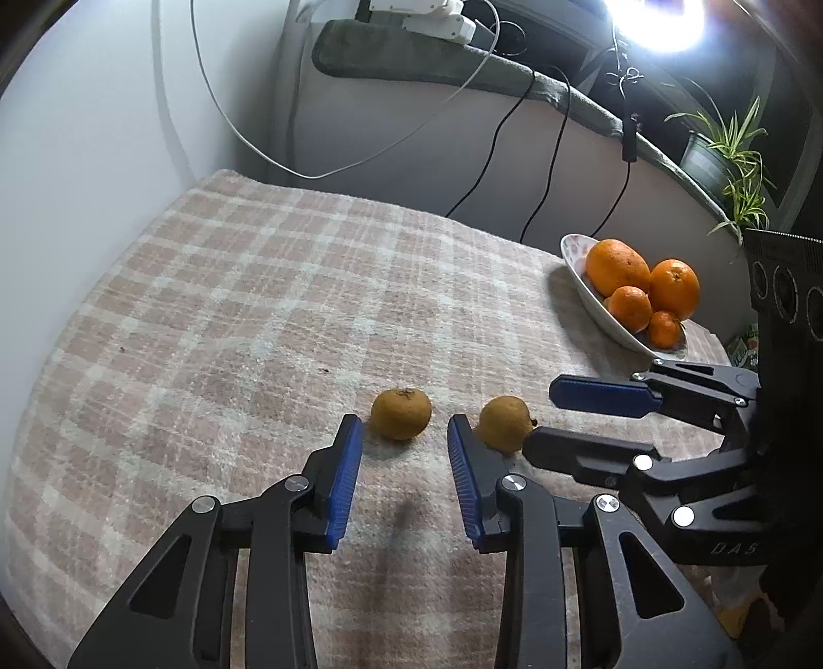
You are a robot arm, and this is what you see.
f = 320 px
Question: Depth of the small brown fruit at (401, 412) from the viewer? Tell me briefly.
Answer: Estimated at 5.3 inches.

Question: How much jaw opening does the small brown fruit at (401, 412) require? Tell me briefly.
Answer: Approximately 1.1 inches.

Question: Quick one: depth of the plaid cloth? Tell me briefly.
Answer: 6.7 inches or so.

